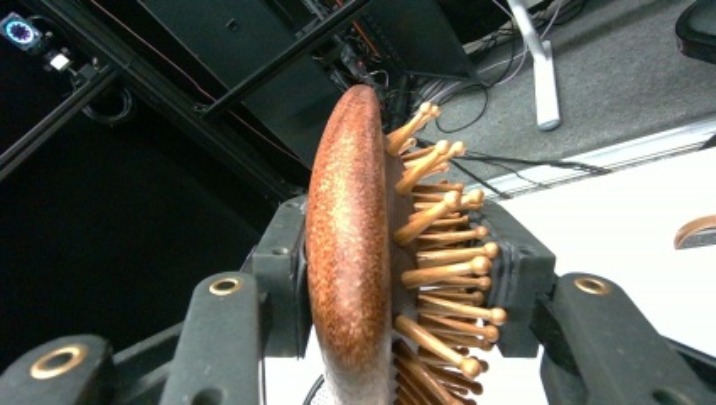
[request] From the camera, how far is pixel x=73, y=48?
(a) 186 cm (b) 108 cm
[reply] b
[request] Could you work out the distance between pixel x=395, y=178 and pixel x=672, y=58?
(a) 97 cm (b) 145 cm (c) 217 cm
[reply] b
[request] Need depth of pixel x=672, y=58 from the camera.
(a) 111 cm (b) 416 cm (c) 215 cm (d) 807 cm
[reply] a
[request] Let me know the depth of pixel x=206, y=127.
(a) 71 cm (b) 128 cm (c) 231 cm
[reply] b
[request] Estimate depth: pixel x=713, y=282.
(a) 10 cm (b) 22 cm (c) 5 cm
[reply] b
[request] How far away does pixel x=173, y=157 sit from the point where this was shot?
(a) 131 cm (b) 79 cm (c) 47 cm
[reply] a
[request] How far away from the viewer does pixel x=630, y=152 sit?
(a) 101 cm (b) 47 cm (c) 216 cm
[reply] a
